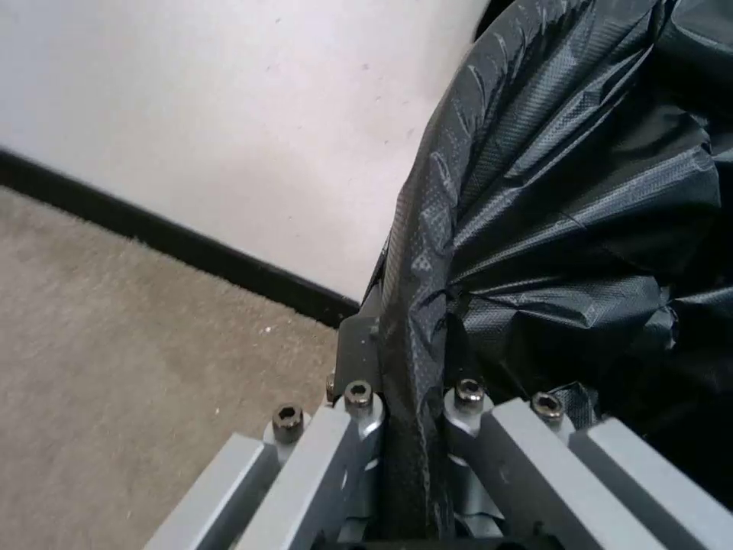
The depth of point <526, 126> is sixteen centimetres.
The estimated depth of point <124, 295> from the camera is fifty-four centimetres.
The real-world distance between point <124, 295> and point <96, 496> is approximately twenty-two centimetres.
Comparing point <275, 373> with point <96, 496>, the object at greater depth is point <275, 373>.
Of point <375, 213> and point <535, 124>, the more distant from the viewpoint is point <375, 213>.
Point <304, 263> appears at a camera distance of sixty-one centimetres.
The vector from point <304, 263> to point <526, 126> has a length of forty-eight centimetres.
